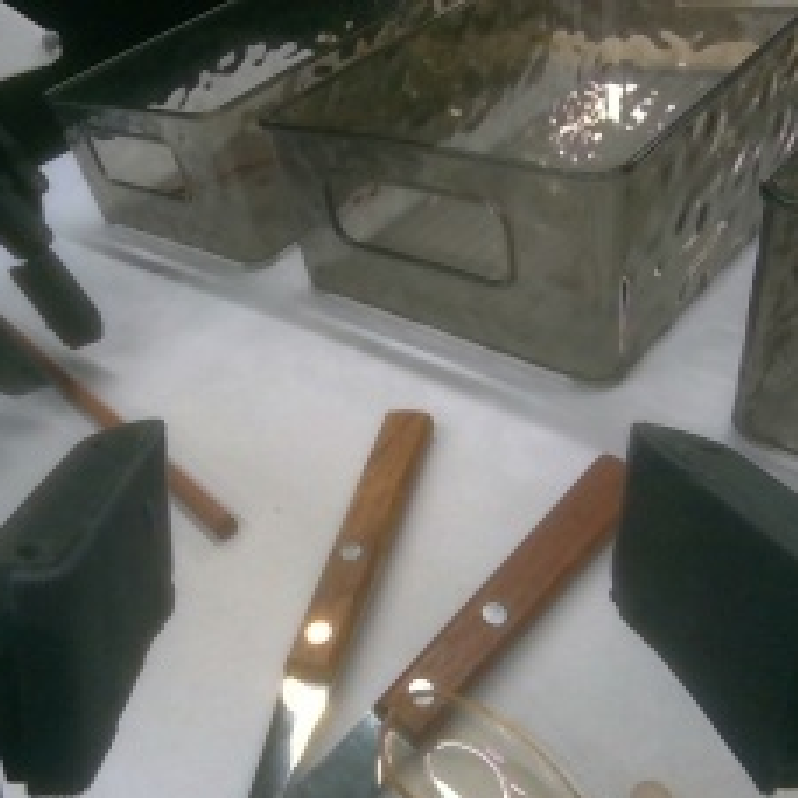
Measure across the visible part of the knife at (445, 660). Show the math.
Physical size ≈ 1.3 cm
Opposite edges: (428, 644), (471, 684)
Apparent size = √((471 − 428)² + (684 − 644)²) = 59 px
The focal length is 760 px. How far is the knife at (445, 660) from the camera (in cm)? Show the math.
Distance = focal length × physical size ÷ apparent size = 760 × 1.3 ÷ 59 = 16.7 cm
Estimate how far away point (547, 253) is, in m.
0.229
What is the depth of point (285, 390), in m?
0.292
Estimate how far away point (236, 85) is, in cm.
49.2
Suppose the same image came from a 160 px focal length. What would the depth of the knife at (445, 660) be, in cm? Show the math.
Distance = focal length × physical size ÷ apparent size = 160 × 1.3 ÷ 59 = 3.5 cm
